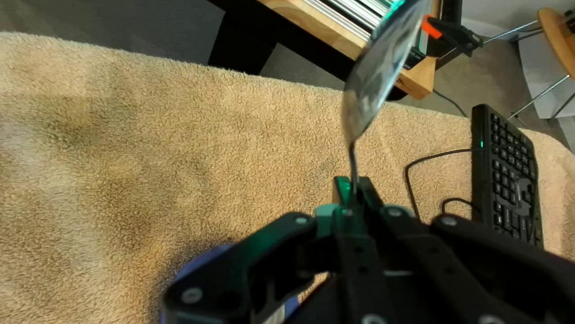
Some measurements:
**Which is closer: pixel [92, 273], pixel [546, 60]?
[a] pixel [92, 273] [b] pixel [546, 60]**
a

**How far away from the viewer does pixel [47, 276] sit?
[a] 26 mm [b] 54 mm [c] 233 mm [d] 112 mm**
c

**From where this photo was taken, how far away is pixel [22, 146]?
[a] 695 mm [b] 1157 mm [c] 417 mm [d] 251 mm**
d

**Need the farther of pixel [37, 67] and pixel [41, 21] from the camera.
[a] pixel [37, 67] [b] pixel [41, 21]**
b

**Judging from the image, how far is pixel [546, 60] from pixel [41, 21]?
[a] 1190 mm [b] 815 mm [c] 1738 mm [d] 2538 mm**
d

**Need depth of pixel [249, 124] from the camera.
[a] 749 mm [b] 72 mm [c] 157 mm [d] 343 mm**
d

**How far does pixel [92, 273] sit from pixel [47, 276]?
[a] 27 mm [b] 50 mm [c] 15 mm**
a

